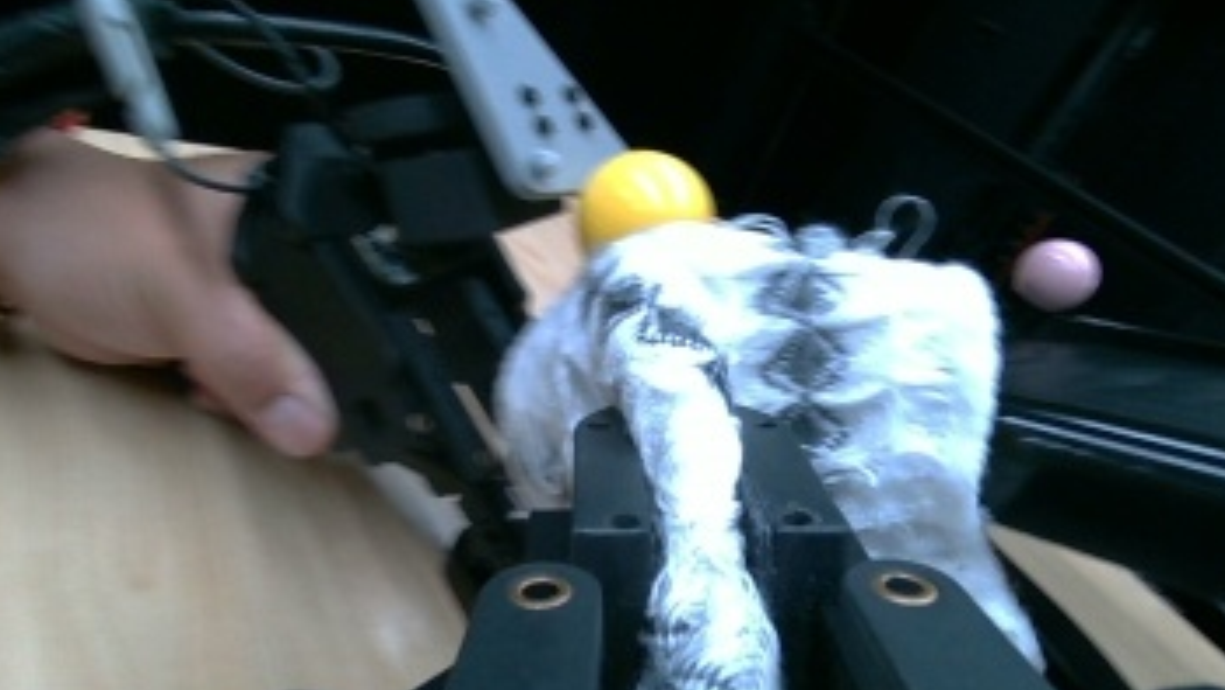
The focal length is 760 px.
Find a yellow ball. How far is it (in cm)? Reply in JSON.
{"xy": [642, 194], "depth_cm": 16.1}
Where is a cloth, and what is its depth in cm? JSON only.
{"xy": [712, 499], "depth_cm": 8.5}
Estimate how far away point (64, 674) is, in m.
0.176
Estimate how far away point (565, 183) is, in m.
0.166
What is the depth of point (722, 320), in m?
0.110
